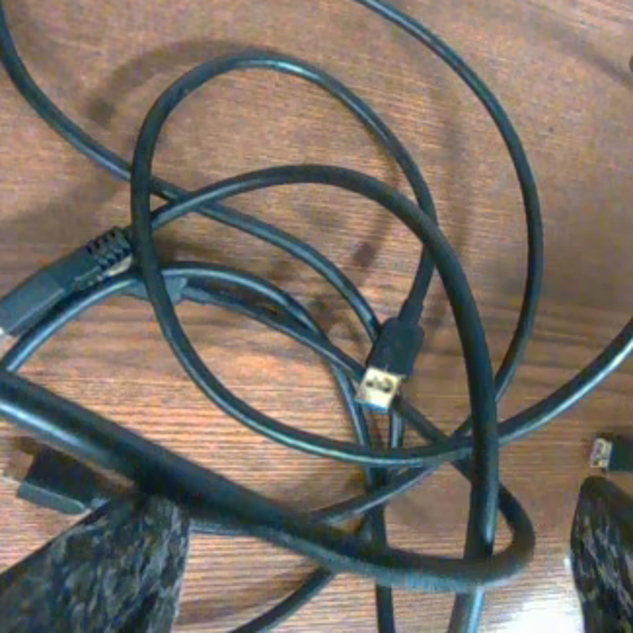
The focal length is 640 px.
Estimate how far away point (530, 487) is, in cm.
26.4
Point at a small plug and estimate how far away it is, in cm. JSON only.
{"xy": [398, 343], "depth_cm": 22.6}
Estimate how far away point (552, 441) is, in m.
0.270
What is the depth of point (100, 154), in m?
0.207
